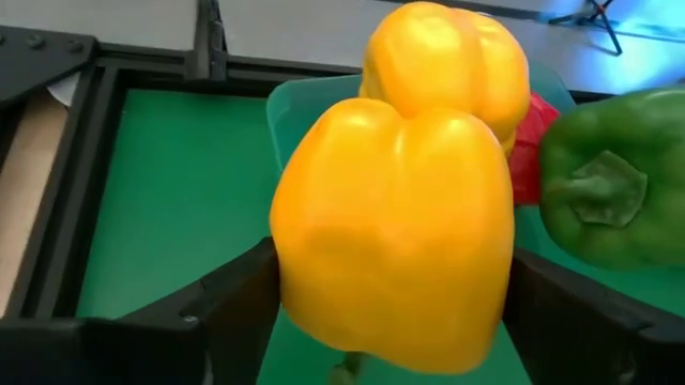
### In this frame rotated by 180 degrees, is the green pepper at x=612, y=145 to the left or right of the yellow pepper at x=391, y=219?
Left.

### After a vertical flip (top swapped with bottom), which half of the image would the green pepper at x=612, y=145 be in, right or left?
Right.

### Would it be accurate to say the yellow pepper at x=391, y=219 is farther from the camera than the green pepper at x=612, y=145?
No.

